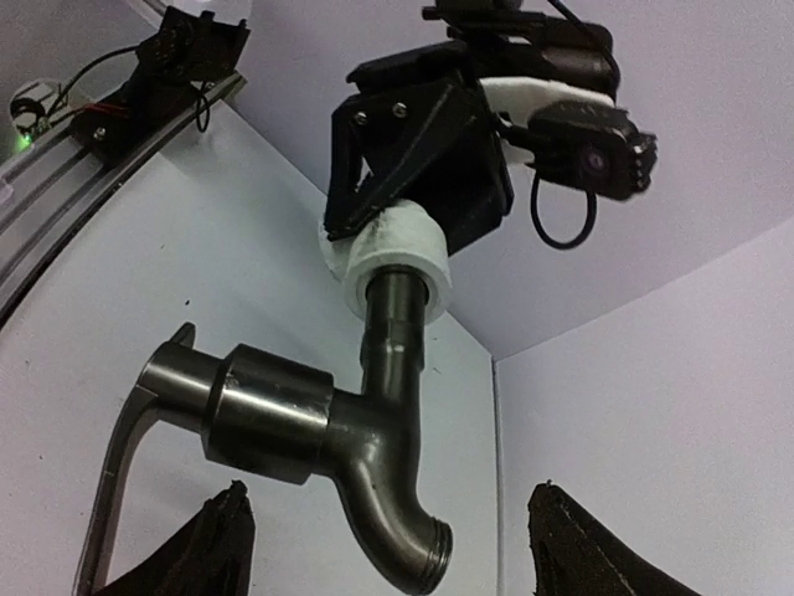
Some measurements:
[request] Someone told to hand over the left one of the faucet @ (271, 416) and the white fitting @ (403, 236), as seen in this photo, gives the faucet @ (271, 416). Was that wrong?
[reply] no
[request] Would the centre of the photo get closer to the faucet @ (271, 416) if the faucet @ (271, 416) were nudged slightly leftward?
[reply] no
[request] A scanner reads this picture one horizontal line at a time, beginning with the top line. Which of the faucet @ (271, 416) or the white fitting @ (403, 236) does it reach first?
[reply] the white fitting
